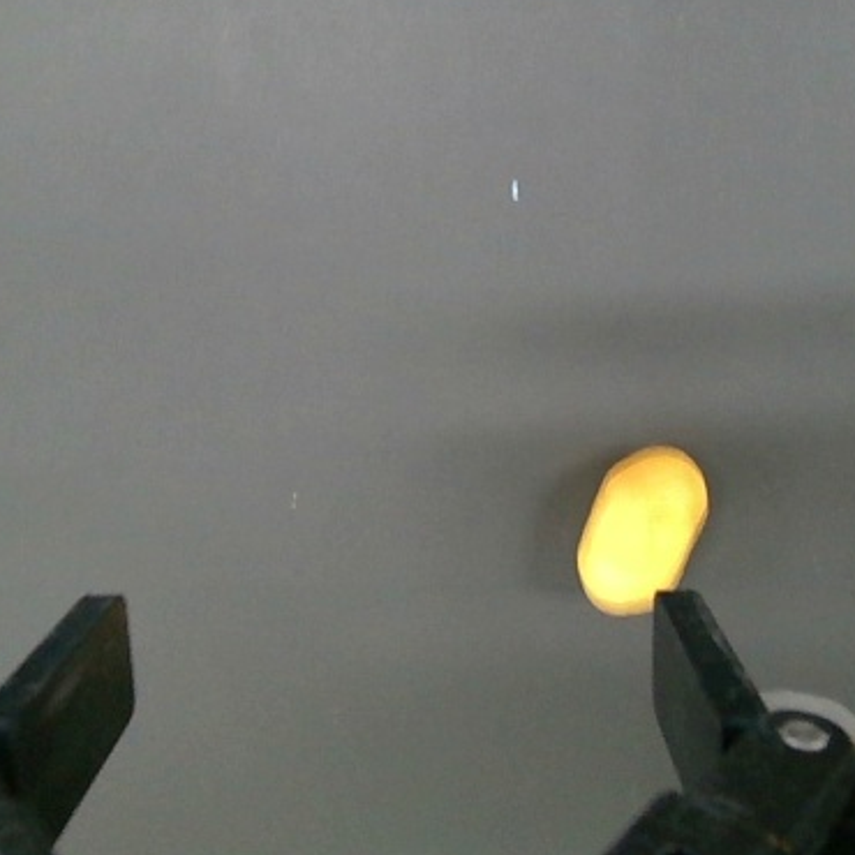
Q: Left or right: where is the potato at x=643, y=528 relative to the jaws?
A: right
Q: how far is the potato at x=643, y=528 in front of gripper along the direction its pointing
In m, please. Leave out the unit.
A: 0.290
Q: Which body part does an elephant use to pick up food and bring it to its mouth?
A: An elephant uses its trunk.
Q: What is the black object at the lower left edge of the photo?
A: It is one of the gripper's fingers.
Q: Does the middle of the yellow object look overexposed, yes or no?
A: Yes
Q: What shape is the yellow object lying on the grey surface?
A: It is a rounded, elongated oval.
